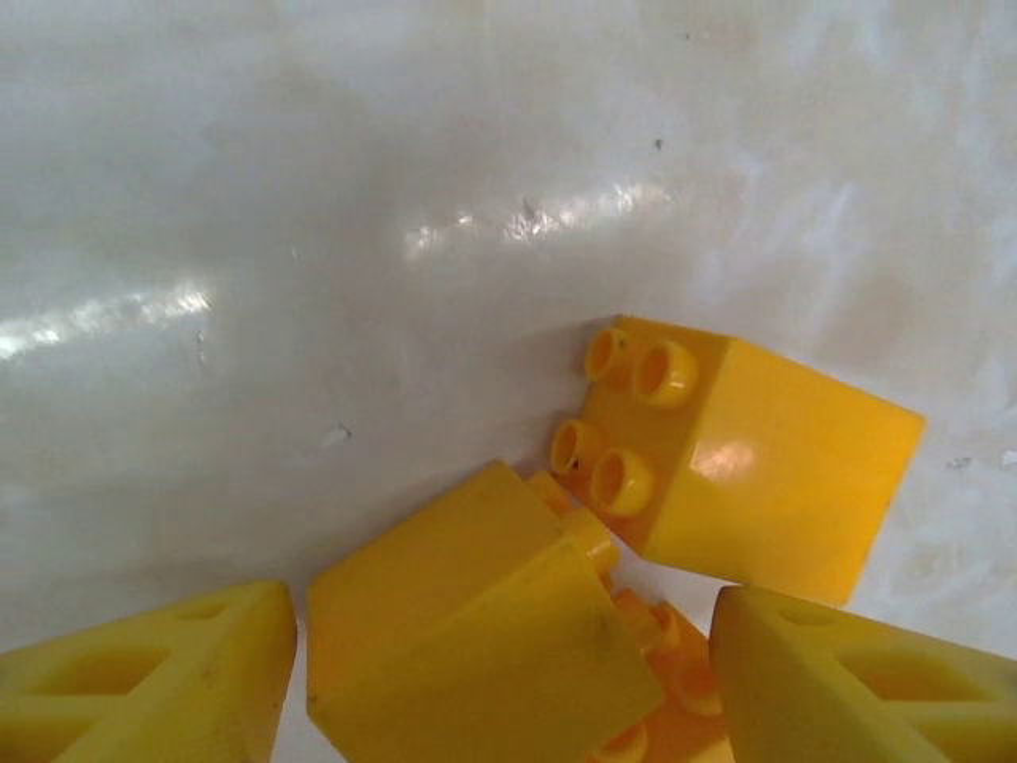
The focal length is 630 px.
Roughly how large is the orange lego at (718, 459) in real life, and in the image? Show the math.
True size ≈ 4.8 cm
Opposite edges: (585, 403), (877, 527)
Size in the image = √((877 - 585)² + (527 - 403)²) = 317 px
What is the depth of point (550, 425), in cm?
10.9
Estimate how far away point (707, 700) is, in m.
0.097
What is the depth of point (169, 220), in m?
0.086
